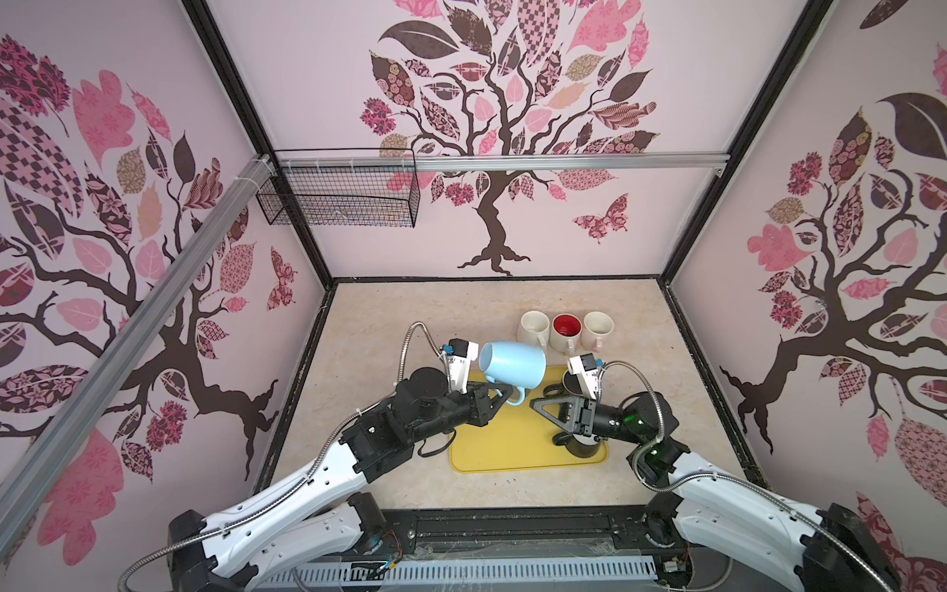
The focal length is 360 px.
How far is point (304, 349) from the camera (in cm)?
111.1
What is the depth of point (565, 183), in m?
1.029
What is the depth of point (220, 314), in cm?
76.8
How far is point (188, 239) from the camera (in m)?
0.683
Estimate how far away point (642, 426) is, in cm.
57.6
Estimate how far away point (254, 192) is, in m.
0.830
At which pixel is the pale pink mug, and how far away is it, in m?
(598, 326), 1.015 m
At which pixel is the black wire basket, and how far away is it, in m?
(313, 184), 0.961 m
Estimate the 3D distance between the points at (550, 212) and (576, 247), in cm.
16.6
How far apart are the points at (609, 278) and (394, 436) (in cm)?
94.5
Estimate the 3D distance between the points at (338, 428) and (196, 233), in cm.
50.8
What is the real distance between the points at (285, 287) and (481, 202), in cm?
61.9
